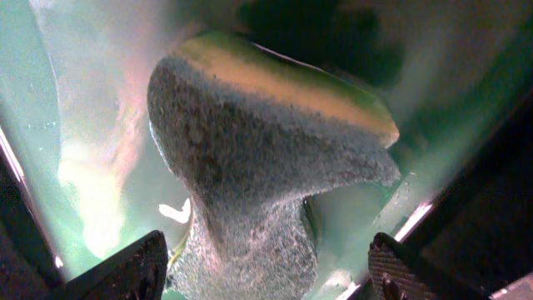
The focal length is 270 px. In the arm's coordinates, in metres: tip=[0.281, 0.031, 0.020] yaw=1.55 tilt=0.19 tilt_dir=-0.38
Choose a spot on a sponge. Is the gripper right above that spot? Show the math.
Sponge: pixel (266, 158)
Spot straight below the gripper: (265, 243)
Gap right in the image ≈ 0.001 m
Gap up in the image ≈ 0.040 m
Image right, in the arm's axes = (cos(yaw), sin(yaw)) = (cos(1.55), sin(1.55)) = (0.021, 1.000)
Image up, in the arm's axes = (-sin(yaw), cos(yaw)) = (-1.000, 0.021)
Move = gap right · image right + gap up · image up = 0.001 · (0.021, 1.000) + 0.040 · (-1.000, 0.021) = (-0.040, 0.002) m
New position = tip + move = (0.281, 0.031) + (-0.040, 0.002) = (0.241, 0.033) m
Distance to move = √((-0.040)² + 0.002²) = 0.040 m
Lined up (within 0.02 m)? 0.040 ≥ 0.02, so no
